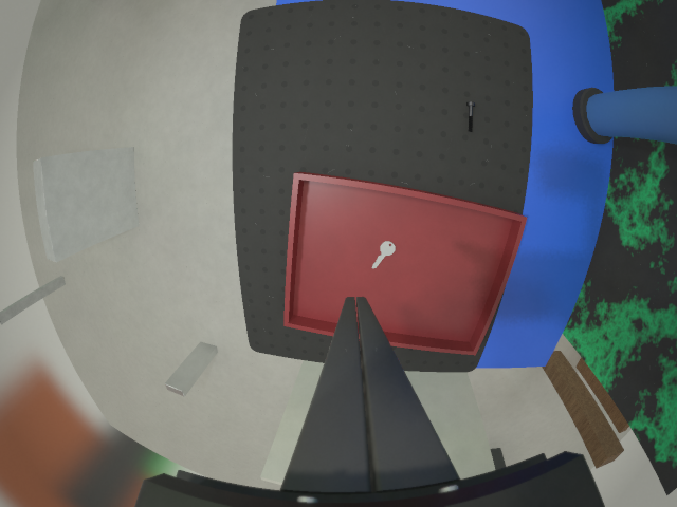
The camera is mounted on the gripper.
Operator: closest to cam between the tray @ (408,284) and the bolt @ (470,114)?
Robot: The closer one is the bolt.
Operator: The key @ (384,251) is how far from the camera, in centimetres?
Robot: Roughly 37.3 centimetres from the viewpoint.
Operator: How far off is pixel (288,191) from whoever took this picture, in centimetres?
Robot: 36.9 centimetres from the camera.
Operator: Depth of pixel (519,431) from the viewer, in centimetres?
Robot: Roughly 174.5 centimetres.
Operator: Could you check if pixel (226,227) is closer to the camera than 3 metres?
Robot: Yes.
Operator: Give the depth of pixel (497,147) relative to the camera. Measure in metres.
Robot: 0.307 metres or so.
